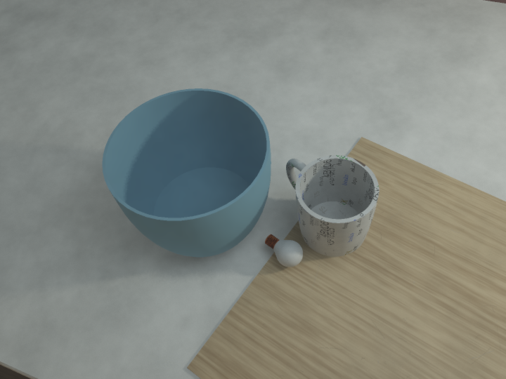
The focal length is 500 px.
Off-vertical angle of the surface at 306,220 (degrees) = 1
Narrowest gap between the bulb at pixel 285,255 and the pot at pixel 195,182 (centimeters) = 2.0
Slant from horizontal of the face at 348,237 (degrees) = 88
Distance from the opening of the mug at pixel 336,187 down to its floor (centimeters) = 8.2
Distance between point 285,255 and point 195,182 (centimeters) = 17.3
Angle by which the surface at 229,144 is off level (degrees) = 77
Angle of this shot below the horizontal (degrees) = 55
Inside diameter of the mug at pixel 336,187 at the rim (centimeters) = 8.0
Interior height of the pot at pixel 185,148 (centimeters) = 12.2
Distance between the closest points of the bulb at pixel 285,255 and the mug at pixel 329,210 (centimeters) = 1.1
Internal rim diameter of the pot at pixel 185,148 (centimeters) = 17.6
